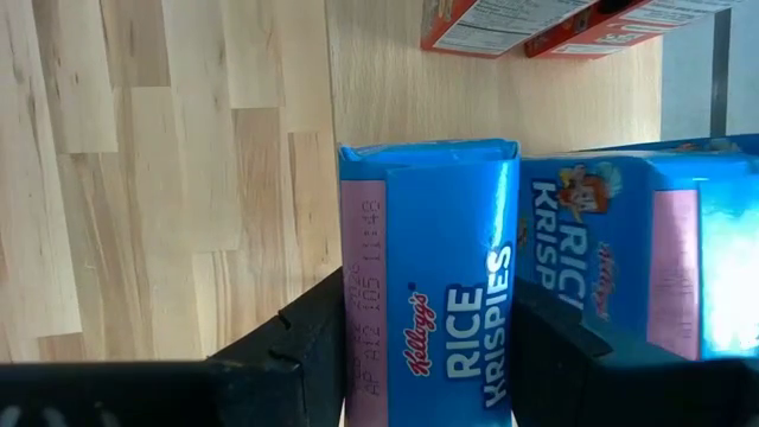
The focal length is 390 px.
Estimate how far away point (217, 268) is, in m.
0.328
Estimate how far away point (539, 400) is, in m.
0.073
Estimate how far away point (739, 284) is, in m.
0.094
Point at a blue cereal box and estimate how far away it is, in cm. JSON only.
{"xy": [428, 193], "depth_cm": 7.2}
